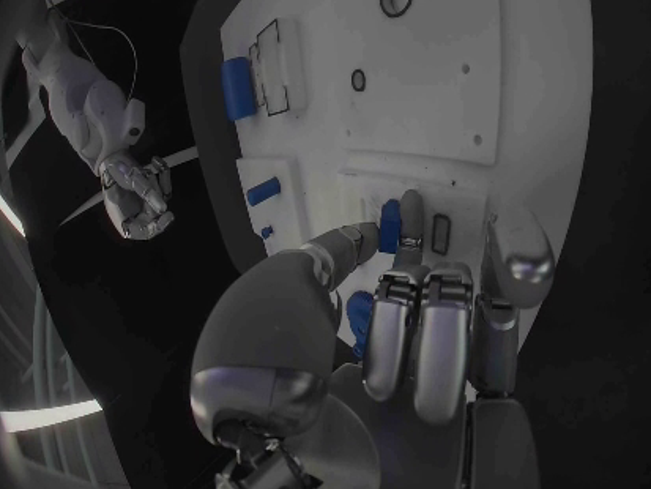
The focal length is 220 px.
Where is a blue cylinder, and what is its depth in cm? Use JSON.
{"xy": [235, 73], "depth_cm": 19.3}
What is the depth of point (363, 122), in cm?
13.9
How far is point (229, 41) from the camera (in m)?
0.22
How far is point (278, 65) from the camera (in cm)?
15.7
